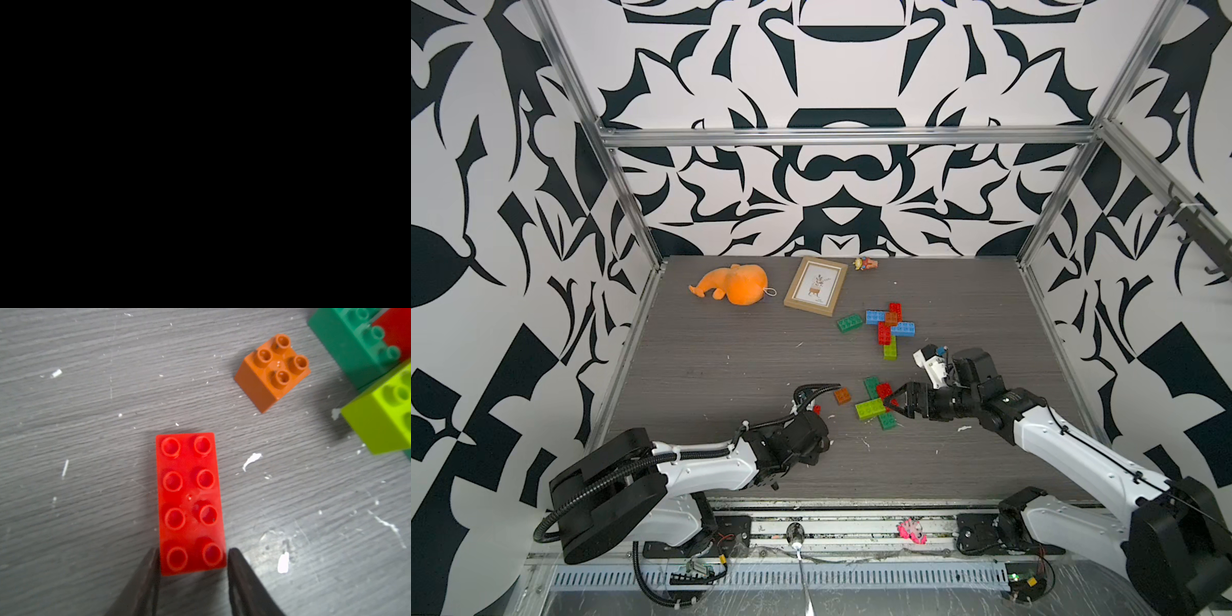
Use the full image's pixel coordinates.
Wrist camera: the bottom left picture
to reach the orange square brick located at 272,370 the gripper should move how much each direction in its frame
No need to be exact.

To bring the fingertips to the orange square brick located at 272,370, the gripper must move 2 in right, 3 in up and 2 in forward.

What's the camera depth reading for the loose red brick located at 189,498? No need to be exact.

Seen from the camera, the loose red brick located at 189,498 lies at a depth of 3 in.

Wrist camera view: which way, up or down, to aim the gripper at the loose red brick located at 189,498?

To be aimed dead at the loose red brick located at 189,498, I should move in my camera view up.

